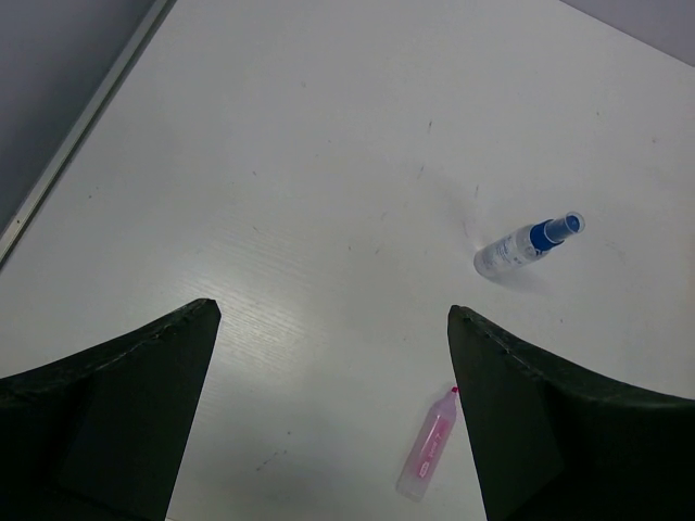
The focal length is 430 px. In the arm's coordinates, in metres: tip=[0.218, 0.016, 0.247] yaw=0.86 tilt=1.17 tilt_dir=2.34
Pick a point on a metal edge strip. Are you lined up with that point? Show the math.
Metal edge strip: pixel (68, 149)
Where the gripper would land if lowered straight down: (283, 357)
Offset right in the image: about -0.206 m
Offset up in the image: about 0.181 m
Image right, in the arm's axes = (cos(yaw), sin(yaw)) = (cos(0.86), sin(0.86)) = (0.652, 0.758)
Image up, in the arm's axes = (-sin(yaw), cos(yaw)) = (-0.758, 0.652)
Move = offset right * image right + offset up * image up = -0.206 * (0.652, 0.758) + 0.181 * (-0.758, 0.652) = (-0.272, -0.038) m
New position = tip + move = (0.218, 0.016) + (-0.272, -0.038) = (-0.054, -0.022) m
Length of the move = sqrt((-0.272)^2 + (-0.038)^2) = 0.275 m
Lined up (within 0.02 m)? 0.275 >= 0.02, so no
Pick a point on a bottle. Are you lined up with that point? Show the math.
Bottle: pixel (532, 241)
Where the gripper would land if lowered straight down: (283, 357)
Offset right in the image: about 0.190 m
Offset up in the image: about 0.091 m
Image right, in the arm's axes = (cos(yaw), sin(yaw)) = (cos(0.86), sin(0.86)) = (0.652, 0.758)
Image up, in the arm's axes = (-sin(yaw), cos(yaw)) = (-0.758, 0.652)
Move = offset right * image right + offset up * image up = 0.190 * (0.652, 0.758) + 0.091 * (-0.758, 0.652) = (0.055, 0.203) m
New position = tip + move = (0.218, 0.016) + (0.055, 0.203) = (0.273, 0.219) m
Length of the move = sqrt(0.055^2 + 0.203^2) = 0.210 m
Lined up (within 0.02 m)? 0.210 >= 0.02, so no
